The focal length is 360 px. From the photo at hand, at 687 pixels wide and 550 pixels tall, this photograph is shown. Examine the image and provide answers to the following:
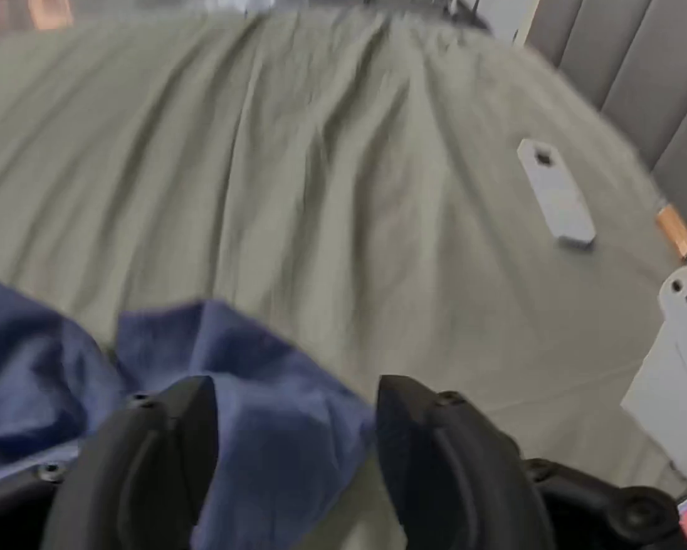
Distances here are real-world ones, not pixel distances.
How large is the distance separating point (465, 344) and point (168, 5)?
2.844 metres

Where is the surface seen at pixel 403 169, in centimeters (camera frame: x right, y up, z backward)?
(5.6, 9.4, -31.1)

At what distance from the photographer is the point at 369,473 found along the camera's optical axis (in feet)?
0.599

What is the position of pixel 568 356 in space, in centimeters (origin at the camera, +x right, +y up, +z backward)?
(17.1, -6.5, -23.5)

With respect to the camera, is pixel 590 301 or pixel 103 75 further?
pixel 103 75

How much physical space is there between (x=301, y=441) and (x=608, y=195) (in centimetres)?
42.5

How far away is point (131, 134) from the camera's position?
0.290 m

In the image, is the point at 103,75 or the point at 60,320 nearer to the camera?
the point at 60,320

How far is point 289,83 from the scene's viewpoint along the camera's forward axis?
0.369 metres

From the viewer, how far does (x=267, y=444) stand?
0.520 feet

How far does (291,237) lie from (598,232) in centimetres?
31.1

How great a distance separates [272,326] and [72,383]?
136 millimetres

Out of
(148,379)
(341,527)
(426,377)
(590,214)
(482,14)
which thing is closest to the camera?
(341,527)

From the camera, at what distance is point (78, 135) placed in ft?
0.916

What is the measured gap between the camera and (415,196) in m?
0.294

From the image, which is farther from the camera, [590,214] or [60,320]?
[590,214]

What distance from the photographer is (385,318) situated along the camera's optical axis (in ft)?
0.759

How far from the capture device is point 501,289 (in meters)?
0.257

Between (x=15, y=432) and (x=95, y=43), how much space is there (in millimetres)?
599

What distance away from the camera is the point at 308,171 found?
291mm

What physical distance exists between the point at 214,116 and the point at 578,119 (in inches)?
20.45

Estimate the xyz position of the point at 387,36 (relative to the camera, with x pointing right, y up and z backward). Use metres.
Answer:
(0.084, 0.390, -0.499)

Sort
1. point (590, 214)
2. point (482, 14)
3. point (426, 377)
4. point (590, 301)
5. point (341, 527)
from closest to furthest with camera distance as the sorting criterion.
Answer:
point (341, 527) < point (426, 377) < point (590, 301) < point (590, 214) < point (482, 14)
